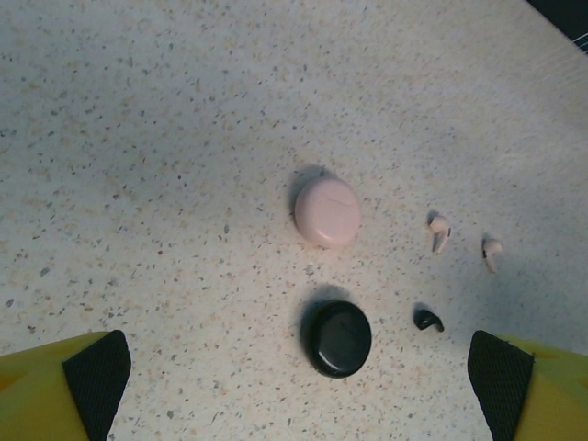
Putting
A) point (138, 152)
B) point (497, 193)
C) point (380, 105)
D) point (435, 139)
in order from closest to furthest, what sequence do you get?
point (138, 152) < point (380, 105) < point (435, 139) < point (497, 193)

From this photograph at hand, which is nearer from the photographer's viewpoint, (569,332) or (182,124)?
(182,124)

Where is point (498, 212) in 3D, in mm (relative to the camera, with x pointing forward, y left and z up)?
(367, -212, 8)

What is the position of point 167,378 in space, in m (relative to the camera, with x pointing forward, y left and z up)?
(0.190, 0.068, -0.085)

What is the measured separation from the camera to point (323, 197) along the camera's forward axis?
0.777 ft

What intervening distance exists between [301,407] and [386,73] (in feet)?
0.909

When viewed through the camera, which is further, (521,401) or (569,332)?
(569,332)

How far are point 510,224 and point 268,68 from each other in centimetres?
29.6

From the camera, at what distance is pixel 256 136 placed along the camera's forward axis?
0.243 m

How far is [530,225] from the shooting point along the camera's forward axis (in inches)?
15.51

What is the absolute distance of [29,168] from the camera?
6.93 inches

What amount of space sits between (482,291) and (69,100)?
35.5 cm

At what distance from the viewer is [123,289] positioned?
0.615 feet

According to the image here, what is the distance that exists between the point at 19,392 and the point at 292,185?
0.659ft

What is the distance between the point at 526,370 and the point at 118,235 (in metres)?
0.186

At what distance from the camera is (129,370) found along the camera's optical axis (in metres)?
0.099

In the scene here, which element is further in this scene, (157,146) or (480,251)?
(480,251)

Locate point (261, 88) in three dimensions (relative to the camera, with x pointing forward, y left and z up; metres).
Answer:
(0.251, 0.023, 0.092)

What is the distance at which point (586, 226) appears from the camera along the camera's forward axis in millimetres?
461

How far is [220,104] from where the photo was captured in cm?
23.4

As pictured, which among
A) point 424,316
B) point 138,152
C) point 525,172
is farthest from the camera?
point 525,172

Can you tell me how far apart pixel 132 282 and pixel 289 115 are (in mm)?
154

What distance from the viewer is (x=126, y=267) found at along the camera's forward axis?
0.190 metres
